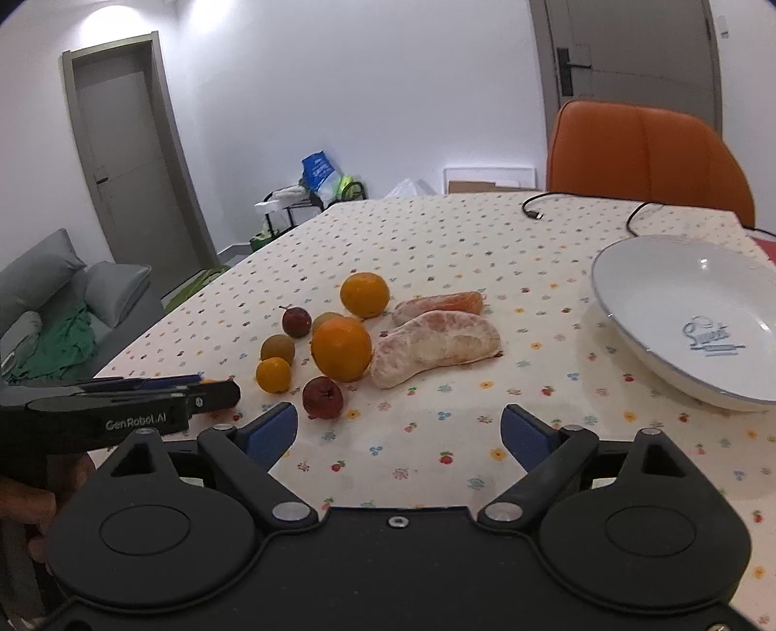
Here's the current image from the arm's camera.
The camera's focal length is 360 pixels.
Ignore everything else; how wide is the dark red fruit at [321, 395]? Report lengths in mm. No need to be exact. Just the number. 24
Give me the direct distance from the white bowl at [693, 307] to the dark red fruit at [321, 395]. Report lengths in mm. No need to be exact. Just the number. 289
